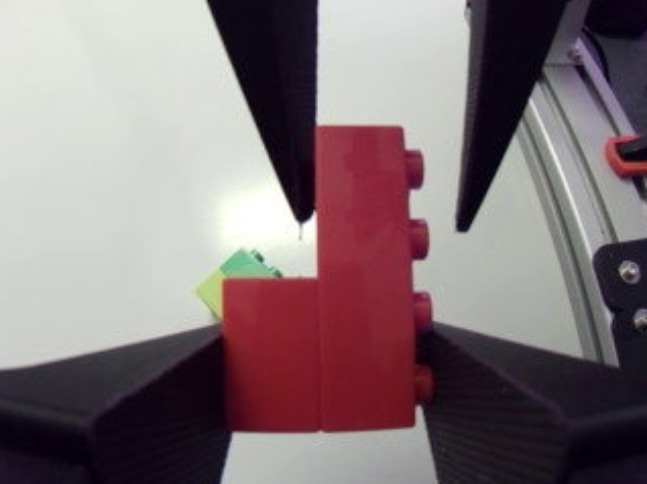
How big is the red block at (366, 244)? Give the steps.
Actual size ≈ 5.7 cm
Opposite edges: (366, 129), (366, 428)
Size in pixels = 428 - 129 = 299 px
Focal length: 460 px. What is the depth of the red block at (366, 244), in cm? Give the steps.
Depth = focal length × actual size / size in pixels = 460 × 5.7 / 299 = 8.8 cm
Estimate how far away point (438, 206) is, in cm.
30.2
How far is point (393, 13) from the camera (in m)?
0.419
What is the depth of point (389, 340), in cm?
8.0
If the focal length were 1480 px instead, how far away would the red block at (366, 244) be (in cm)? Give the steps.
Depth = focal length × actual size / size in pixels = 1480 × 5.7 / 299 = 28.2 cm
